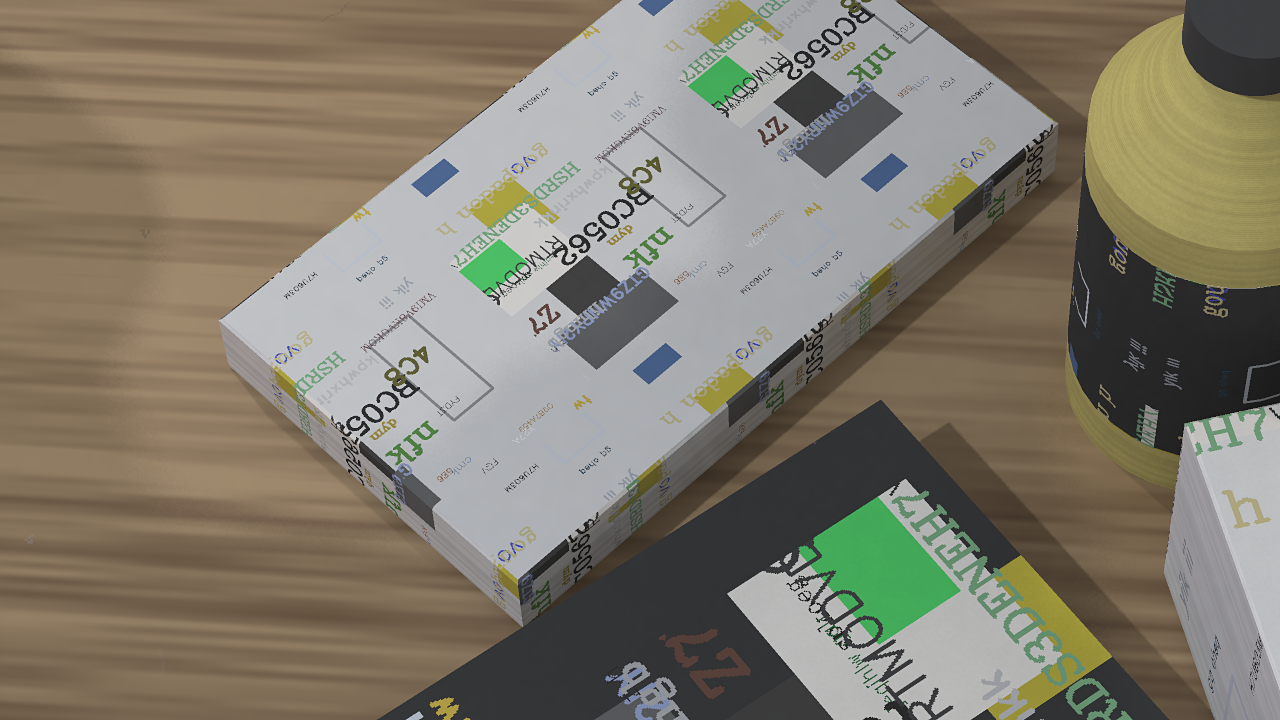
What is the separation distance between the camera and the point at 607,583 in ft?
3.04

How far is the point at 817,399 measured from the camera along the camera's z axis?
0.98 metres

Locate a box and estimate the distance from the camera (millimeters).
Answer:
[632,269], 976 millimeters

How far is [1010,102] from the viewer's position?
998 millimetres

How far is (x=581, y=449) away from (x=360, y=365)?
58 mm

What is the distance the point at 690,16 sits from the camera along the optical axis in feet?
3.33

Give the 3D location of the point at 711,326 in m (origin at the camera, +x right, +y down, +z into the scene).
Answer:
(0.017, -0.008, 0.966)

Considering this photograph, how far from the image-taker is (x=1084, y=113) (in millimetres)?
1022

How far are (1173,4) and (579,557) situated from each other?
0.734 feet

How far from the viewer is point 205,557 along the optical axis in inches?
37.83

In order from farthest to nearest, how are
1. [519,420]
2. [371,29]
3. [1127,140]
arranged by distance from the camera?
[371,29] → [519,420] → [1127,140]

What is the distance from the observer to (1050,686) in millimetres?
909

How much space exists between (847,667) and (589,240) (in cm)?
13.2

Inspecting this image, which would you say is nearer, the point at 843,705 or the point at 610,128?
the point at 843,705

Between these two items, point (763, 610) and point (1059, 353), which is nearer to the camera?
point (763, 610)

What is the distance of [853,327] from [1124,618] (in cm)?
9.8

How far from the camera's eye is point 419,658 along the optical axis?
944 mm

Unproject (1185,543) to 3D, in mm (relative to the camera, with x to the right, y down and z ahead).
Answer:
(123, 41, 919)
